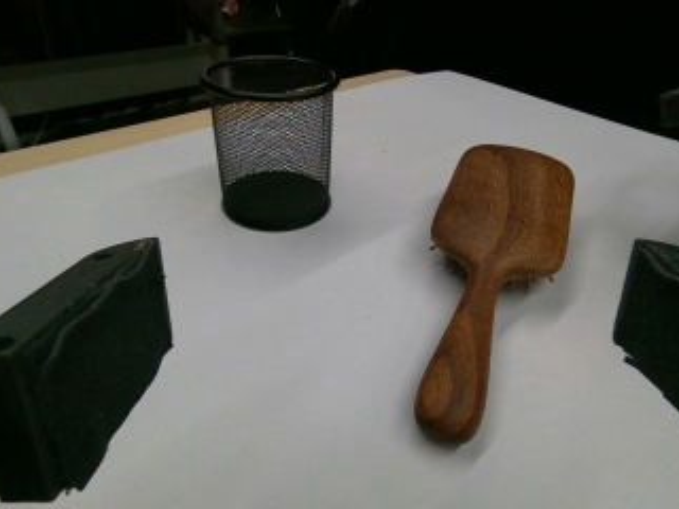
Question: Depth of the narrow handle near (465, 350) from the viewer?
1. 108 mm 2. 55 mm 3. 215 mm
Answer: 3

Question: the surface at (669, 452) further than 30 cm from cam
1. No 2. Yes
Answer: 1

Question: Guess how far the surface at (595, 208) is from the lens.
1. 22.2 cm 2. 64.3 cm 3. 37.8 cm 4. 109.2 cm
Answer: 3

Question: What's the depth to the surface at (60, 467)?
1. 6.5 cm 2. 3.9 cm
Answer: 1

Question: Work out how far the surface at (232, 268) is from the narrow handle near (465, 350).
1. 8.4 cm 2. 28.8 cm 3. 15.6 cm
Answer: 3

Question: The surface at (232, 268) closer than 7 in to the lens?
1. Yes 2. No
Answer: 2

